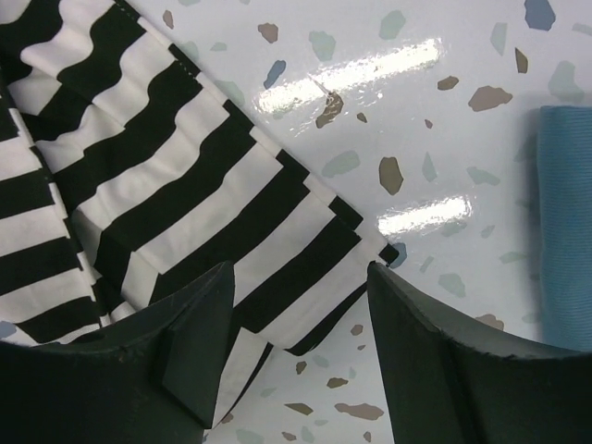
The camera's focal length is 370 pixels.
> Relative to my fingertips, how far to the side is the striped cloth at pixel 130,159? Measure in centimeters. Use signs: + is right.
-9.4
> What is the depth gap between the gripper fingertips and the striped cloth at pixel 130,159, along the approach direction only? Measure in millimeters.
75
